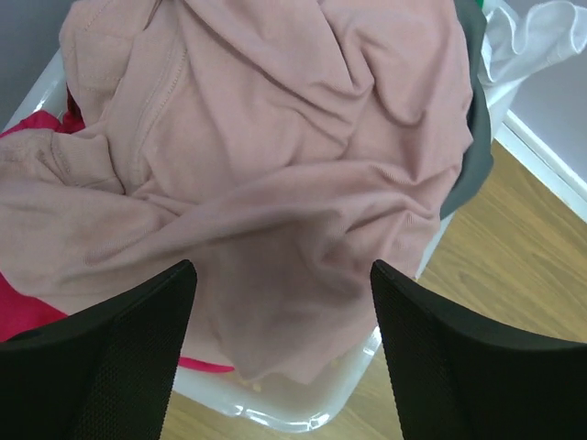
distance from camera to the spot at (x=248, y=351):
16.6cm.
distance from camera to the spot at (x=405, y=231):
16.7cm.
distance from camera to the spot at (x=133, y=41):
17.2cm.
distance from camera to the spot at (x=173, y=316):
12.4cm.
